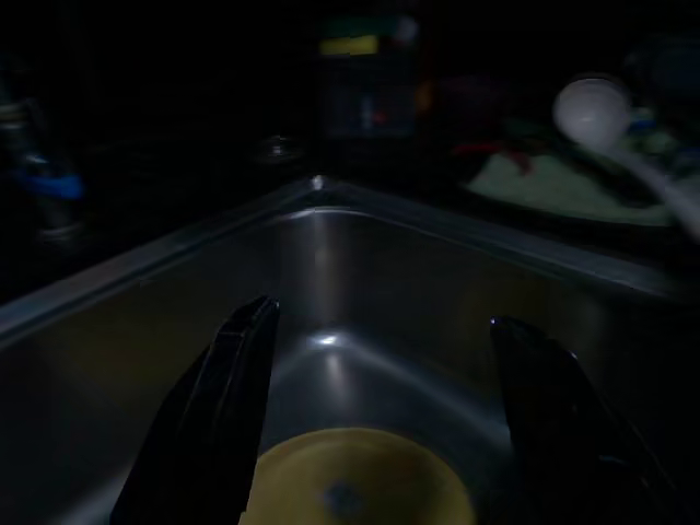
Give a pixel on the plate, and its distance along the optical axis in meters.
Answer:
(356, 481), 0.373 meters

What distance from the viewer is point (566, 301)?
336mm

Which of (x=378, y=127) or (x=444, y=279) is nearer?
(x=444, y=279)

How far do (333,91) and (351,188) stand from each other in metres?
0.155

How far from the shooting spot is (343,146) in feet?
1.826

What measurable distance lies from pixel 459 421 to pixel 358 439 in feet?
0.357

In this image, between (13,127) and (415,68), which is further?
(415,68)

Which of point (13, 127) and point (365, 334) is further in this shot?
point (365, 334)

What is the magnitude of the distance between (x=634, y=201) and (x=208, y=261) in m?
0.368

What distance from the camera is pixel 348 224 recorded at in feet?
1.499

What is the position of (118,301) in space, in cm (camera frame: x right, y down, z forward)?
(-18.5, 3.3, 34.6)

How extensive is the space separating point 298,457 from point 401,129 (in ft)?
1.350

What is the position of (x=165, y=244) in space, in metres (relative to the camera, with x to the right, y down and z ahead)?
(-0.162, -0.013, 0.382)

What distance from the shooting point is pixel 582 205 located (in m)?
0.367

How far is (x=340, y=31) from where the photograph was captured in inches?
21.20

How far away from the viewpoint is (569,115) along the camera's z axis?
46.6cm

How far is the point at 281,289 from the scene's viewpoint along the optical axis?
1.505 feet

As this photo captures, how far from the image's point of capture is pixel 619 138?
1.477ft
